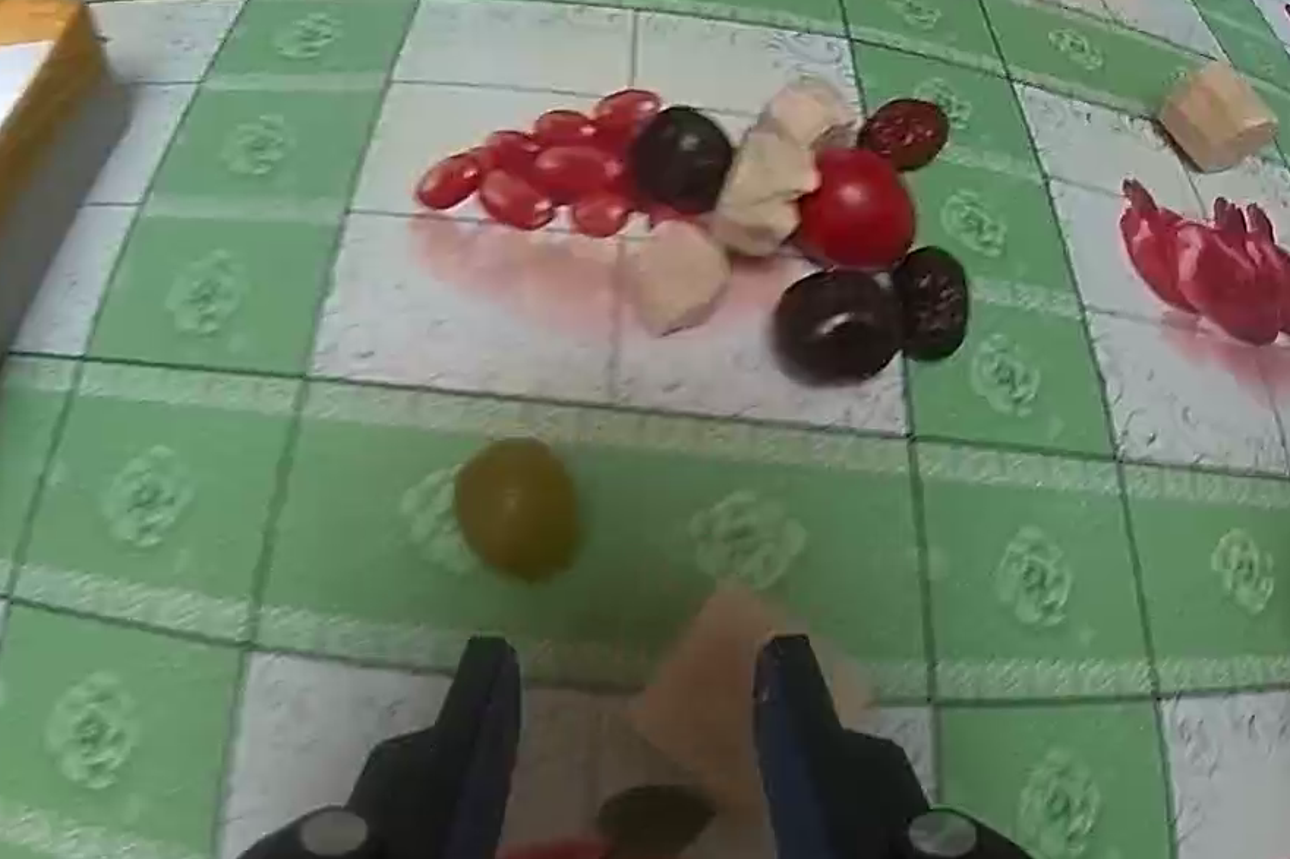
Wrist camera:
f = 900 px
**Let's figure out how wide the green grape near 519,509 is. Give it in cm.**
2.4 centimeters

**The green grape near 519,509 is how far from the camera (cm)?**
16.0 centimeters

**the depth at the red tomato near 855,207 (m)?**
0.195 meters

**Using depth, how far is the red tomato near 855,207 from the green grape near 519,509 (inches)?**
4.0 inches

